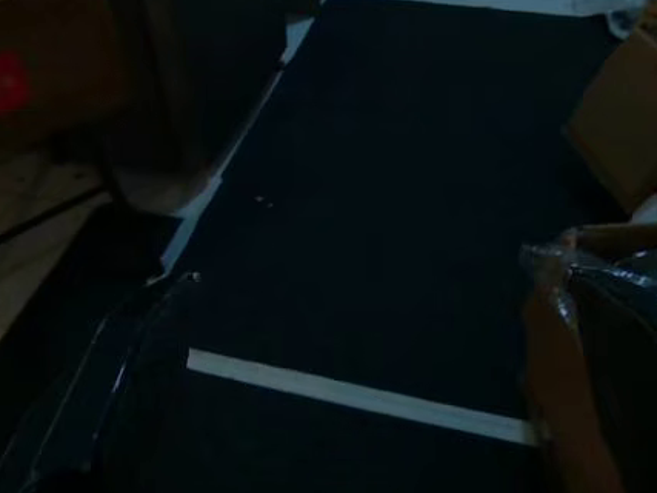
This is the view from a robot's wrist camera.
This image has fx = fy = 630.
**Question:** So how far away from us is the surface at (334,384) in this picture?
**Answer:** 97.6 centimeters

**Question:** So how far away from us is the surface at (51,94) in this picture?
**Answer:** 76.3 centimeters

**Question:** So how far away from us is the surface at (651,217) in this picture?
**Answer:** 101.3 centimeters

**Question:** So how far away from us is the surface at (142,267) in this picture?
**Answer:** 115.9 centimeters

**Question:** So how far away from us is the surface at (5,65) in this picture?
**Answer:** 70.6 centimeters

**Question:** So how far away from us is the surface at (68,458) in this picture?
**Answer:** 6.8 centimeters

